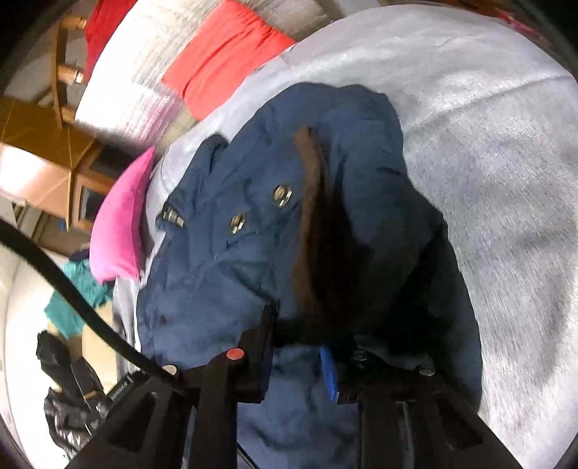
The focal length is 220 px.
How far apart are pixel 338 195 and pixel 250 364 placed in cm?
8.7

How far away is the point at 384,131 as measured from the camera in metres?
0.106

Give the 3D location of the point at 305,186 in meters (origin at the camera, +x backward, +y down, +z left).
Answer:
(-0.111, -0.035, -0.007)

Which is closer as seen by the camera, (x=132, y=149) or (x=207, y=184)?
(x=207, y=184)

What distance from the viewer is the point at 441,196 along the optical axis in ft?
0.371

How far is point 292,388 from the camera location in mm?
121

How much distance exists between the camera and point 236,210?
0.494 feet

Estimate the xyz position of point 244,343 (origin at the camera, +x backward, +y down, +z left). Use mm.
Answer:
(-89, 39, 21)

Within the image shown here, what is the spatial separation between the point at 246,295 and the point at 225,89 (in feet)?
2.107

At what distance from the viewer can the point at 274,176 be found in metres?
0.139

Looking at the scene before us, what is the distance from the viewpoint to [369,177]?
10.0cm

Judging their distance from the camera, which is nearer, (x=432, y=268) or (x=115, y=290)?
(x=432, y=268)

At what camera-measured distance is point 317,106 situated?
14.3cm

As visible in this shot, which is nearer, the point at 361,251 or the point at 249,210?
the point at 361,251

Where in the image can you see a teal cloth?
(63, 312)

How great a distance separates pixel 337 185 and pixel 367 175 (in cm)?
1.6

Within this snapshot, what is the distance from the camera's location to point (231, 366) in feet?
0.234

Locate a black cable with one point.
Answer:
(72, 288)

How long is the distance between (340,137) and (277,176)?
47 mm
